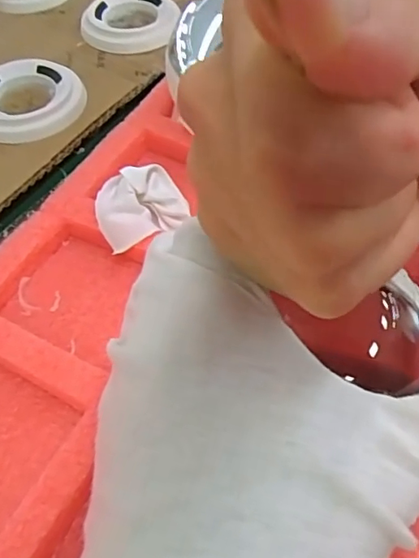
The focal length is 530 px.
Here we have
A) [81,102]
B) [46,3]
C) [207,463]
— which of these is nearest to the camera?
[207,463]

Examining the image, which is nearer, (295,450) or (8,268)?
(295,450)

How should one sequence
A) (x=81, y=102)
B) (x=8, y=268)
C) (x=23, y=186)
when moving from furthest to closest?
(x=81, y=102) > (x=23, y=186) > (x=8, y=268)

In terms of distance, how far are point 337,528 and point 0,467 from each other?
0.13 meters

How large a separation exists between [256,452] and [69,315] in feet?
0.43

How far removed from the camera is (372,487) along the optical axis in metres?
0.13

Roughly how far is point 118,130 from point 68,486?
177 mm

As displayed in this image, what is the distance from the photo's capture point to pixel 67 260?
0.815 feet

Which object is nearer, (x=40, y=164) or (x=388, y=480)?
(x=388, y=480)

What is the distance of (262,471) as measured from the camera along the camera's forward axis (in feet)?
0.40

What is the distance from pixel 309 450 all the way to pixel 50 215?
0.17 meters

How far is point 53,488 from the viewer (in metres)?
0.18

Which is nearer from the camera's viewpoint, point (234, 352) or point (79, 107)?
point (234, 352)

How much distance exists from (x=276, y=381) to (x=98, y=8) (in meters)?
0.35

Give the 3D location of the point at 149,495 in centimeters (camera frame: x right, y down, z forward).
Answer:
(-1.3, 4.8, 12.0)

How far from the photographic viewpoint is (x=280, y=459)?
0.12m

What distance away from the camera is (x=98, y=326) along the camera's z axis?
0.23 m

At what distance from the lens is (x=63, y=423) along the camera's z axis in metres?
0.20

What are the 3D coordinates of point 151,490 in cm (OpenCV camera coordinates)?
(-1.3, 4.7, 12.0)

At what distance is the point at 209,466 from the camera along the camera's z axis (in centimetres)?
11.9

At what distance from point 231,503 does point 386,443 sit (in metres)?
0.04

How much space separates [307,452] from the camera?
0.12 m

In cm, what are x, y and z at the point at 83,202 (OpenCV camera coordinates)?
(-6.0, -3.7, 25.3)
